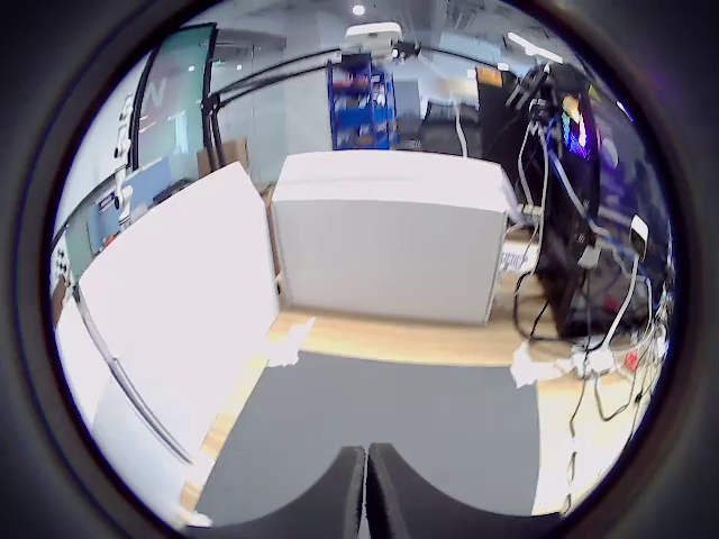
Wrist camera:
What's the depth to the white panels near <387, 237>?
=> 44.1 cm.
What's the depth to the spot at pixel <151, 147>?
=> 161.2 cm.
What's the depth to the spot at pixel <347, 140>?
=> 390.5 cm.
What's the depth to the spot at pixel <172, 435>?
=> 23.2 cm.
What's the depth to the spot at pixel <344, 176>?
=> 43.6 cm.
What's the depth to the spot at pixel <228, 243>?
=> 37.9 cm.
